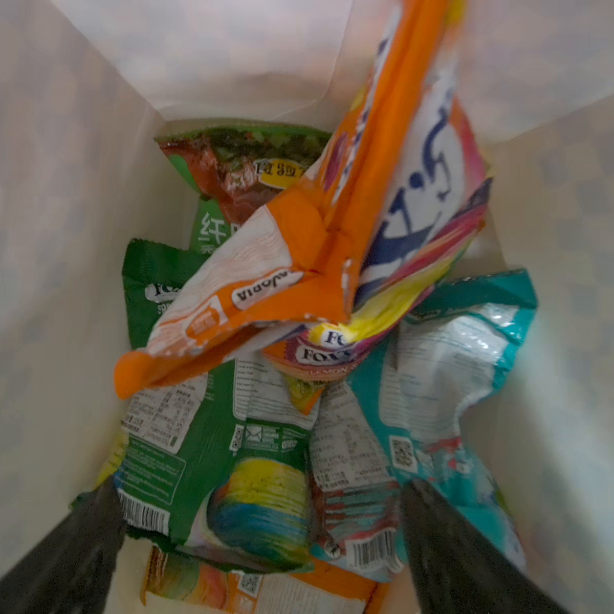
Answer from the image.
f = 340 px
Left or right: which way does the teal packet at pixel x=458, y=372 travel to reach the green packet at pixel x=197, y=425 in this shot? left
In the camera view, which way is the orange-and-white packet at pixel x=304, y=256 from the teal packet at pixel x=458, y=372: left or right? left
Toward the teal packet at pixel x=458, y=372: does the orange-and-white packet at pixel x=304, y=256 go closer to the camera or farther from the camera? farther
